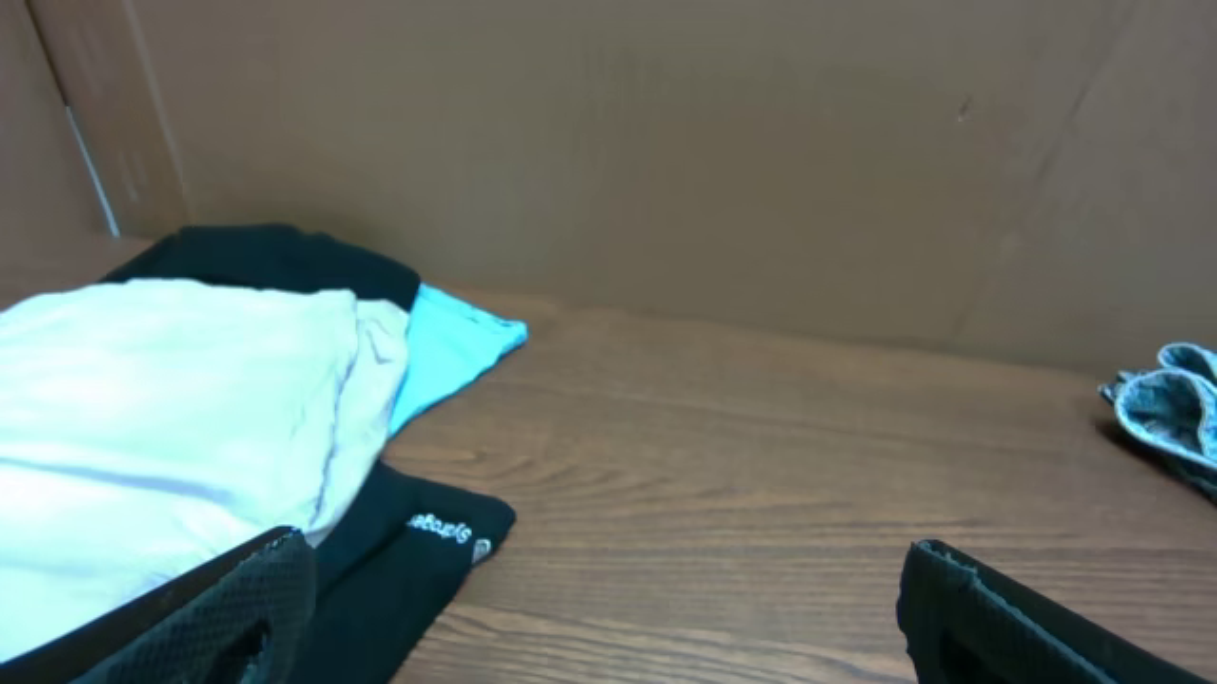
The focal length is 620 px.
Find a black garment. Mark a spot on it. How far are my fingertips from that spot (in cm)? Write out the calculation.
Where the fingertips would meet: at (605, 562), depth ≈ 9.5 cm
Black garment: at (263, 257), depth ≈ 55.7 cm
Ahead = object depth - fingertip depth = 55.7 - 9.5 = 46.2 cm
Right of the fingertips ≈ -31.5 cm
Down from the fingertips ≈ -11.2 cm
Total distance = √(ahead² + right² + down²) = √(46.2² + (-31.5)² + (-11.2)²) = 57.0 cm
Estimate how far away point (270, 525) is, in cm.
31.7
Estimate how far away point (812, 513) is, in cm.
42.8
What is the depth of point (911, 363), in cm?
63.2
